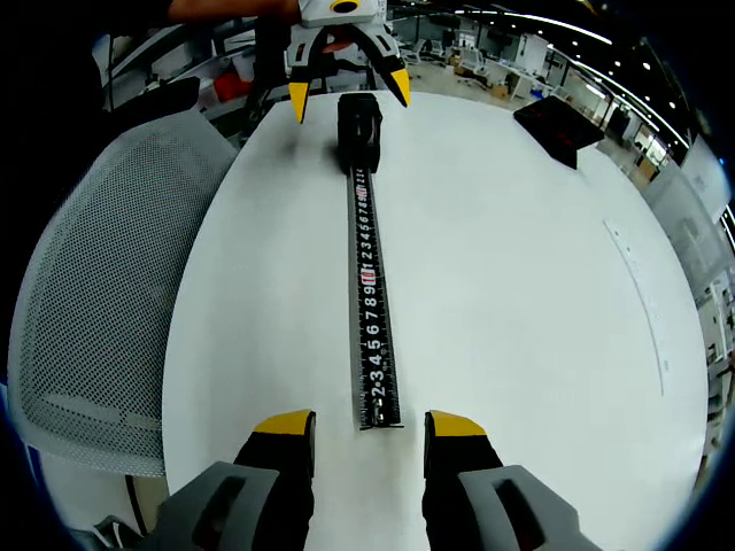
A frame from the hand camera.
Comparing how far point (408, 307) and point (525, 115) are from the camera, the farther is point (525, 115).
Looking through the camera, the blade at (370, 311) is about 6.6 in away.
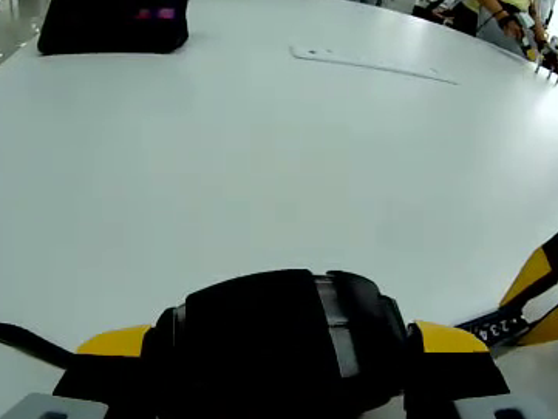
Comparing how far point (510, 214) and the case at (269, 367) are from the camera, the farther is point (510, 214).
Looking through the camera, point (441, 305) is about 7.4 in away.
